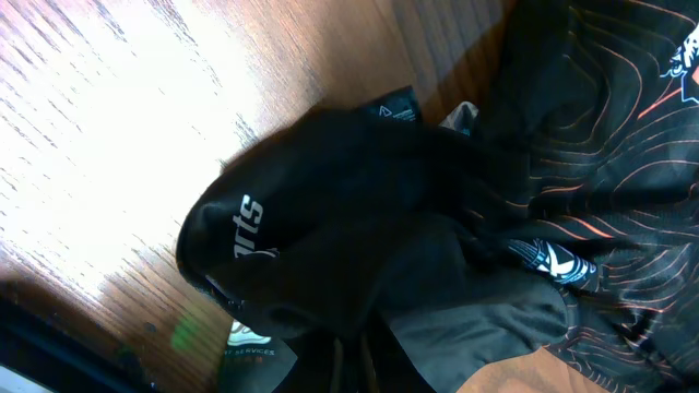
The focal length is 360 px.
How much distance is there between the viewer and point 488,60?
15.0cm

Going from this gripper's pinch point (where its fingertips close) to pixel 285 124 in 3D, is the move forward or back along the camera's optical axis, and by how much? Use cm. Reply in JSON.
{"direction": "forward", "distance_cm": 5.2}

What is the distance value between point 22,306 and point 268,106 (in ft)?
0.49

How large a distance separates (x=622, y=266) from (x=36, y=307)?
12.14 inches

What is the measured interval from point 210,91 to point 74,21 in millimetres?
47

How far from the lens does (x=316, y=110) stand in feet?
0.48

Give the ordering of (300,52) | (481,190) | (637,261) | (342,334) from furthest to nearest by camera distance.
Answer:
(637,261) → (481,190) → (300,52) → (342,334)

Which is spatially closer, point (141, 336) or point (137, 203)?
point (137, 203)

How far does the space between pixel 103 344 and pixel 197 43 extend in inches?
6.28

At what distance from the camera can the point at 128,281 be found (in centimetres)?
16.7

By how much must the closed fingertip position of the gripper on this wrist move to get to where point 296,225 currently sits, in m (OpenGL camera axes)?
(-0.024, 0.021, -0.061)

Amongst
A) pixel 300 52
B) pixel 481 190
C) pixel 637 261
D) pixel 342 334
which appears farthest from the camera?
pixel 637 261

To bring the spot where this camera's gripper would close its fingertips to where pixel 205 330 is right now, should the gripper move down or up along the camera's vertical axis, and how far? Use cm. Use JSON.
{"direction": "down", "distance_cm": 3.7}

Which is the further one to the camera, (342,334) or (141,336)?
(141,336)

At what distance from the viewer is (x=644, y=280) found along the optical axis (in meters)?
0.21

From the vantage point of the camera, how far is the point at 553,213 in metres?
0.18

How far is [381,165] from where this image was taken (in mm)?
158

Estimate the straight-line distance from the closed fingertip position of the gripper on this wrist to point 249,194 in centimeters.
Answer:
7.9

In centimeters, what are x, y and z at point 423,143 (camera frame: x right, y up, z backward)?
(3.1, 2.4, -15.7)

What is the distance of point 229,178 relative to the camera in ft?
0.49

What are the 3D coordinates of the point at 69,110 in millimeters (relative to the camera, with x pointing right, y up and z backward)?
(-106, 32, -131)

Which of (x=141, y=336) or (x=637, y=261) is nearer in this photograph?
(x=141, y=336)

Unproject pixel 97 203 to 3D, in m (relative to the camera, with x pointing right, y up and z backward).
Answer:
(-0.107, -0.003, -0.148)

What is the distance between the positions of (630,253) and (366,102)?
17.7 cm

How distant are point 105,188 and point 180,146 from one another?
37mm

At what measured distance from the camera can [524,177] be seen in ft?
0.53

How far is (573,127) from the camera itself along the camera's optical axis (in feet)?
0.51
